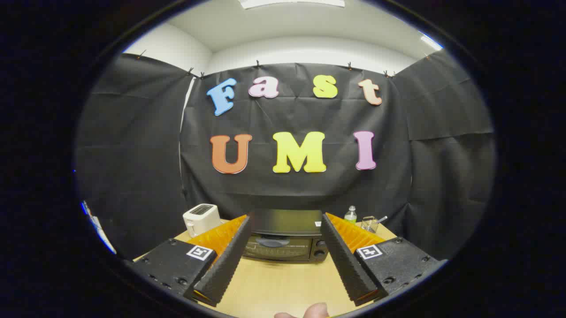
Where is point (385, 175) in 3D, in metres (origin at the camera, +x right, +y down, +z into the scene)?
(0.695, 0.112, 0.827)

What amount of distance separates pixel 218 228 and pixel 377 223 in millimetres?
726

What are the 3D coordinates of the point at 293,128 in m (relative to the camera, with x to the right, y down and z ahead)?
(0.042, -0.248, 0.923)

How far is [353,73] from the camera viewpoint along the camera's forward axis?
0.913 meters

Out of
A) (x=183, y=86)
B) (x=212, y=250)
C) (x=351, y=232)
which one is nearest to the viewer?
(x=212, y=250)

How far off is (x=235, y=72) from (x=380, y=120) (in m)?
1.268

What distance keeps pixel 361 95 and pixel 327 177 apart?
31.27 inches

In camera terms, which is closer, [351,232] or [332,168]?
[351,232]

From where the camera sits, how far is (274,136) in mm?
925

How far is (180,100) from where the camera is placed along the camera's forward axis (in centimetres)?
82.2

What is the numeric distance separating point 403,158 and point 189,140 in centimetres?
162.1

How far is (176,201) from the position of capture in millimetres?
792

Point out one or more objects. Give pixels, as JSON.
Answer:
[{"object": "table", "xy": [283, 287]}]

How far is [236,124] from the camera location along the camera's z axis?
0.933 m

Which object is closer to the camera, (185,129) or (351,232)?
(351,232)

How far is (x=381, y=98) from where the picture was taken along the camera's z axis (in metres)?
0.856

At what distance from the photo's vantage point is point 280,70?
93.6 cm

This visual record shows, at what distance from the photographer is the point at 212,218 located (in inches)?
22.90
